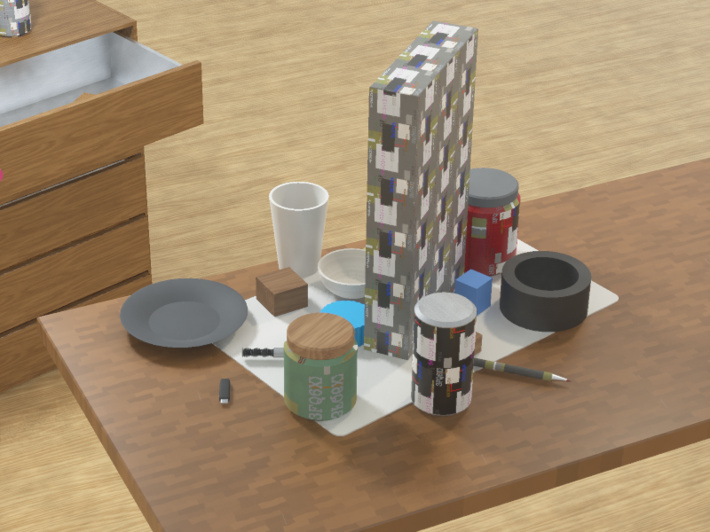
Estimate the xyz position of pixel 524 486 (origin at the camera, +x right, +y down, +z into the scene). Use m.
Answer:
(0.175, 0.227, 1.680)

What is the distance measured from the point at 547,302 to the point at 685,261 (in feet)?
0.853

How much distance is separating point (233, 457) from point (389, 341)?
251mm

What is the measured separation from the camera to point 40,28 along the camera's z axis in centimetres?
283.2

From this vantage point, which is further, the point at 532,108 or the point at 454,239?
the point at 532,108

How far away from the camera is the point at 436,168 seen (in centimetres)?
179.1

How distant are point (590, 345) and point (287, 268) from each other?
0.371 meters

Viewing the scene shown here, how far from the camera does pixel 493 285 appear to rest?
1988mm

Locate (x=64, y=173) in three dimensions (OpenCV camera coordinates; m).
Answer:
(-0.470, -0.150, 2.635)

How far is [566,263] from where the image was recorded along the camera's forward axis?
194.7 centimetres

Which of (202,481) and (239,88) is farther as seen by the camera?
(239,88)

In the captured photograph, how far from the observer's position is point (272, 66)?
167.00 inches

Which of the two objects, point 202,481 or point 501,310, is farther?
point 501,310

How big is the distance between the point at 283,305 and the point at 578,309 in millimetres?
345

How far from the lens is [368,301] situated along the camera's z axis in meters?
1.829

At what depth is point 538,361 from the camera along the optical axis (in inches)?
73.01

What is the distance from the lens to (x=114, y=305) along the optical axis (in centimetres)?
194.1
